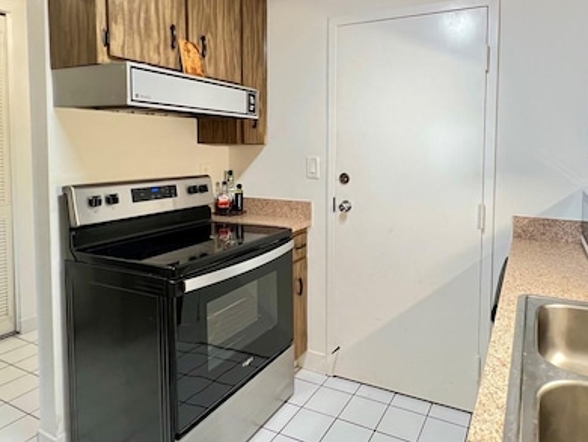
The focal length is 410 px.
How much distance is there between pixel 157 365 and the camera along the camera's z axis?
163cm

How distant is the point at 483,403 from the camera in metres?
0.71

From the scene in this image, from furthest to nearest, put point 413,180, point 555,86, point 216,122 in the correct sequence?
point 216,122 > point 413,180 > point 555,86

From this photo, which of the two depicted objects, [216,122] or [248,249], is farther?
[216,122]

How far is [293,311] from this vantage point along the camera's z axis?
7.51 feet

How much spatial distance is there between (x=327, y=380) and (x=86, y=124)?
1.79 meters

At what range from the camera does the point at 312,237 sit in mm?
2403

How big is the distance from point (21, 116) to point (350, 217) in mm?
2312

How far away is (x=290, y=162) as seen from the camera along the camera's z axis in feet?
7.95

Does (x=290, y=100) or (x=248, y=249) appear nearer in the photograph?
(x=248, y=249)

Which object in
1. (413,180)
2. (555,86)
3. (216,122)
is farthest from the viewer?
(216,122)

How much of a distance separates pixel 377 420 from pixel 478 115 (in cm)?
155

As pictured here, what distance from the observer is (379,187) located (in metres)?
2.14

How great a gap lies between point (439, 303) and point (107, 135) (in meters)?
1.79

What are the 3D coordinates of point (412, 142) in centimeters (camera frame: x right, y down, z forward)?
(61, -40, 200)

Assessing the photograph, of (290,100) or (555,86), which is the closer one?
(555,86)

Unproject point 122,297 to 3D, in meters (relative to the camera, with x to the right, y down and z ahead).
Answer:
(-0.60, 0.27, 1.70)

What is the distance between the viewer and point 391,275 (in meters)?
2.18

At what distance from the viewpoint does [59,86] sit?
5.75 ft

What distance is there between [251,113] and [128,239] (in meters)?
0.83

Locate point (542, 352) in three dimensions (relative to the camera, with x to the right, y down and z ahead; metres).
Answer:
(0.64, 0.33, 1.01)

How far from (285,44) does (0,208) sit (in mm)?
2134

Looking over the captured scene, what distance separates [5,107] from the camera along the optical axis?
2942 mm
